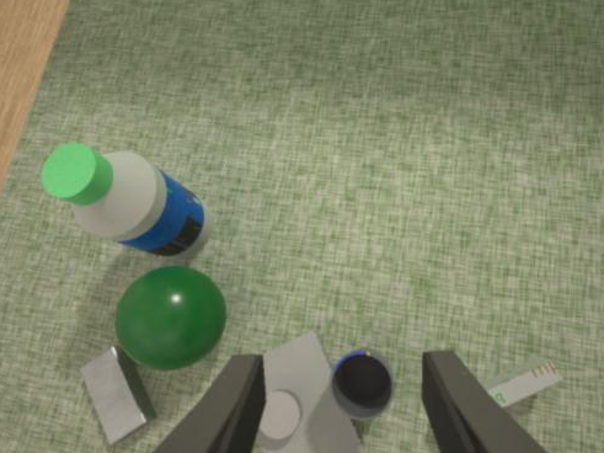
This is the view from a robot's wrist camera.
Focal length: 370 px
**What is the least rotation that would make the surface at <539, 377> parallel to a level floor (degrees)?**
about 1 deg

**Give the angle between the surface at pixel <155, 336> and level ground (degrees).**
about 25 deg

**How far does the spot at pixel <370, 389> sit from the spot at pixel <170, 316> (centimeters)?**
about 13.4 cm

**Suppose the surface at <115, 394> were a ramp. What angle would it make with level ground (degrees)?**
about 0 deg

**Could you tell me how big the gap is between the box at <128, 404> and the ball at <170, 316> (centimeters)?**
about 2.6 cm

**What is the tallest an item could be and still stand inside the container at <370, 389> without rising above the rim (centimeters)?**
about 4.7 cm

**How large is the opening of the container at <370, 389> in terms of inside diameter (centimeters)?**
about 3.3 cm

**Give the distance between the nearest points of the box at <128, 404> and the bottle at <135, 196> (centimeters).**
about 7.0 cm

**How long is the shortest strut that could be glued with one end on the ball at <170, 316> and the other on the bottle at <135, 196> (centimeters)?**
about 1.4 cm

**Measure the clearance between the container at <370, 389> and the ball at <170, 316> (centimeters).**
about 7.7 cm

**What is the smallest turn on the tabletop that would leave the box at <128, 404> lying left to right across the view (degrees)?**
about 58 deg

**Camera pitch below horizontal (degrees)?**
about 70 deg

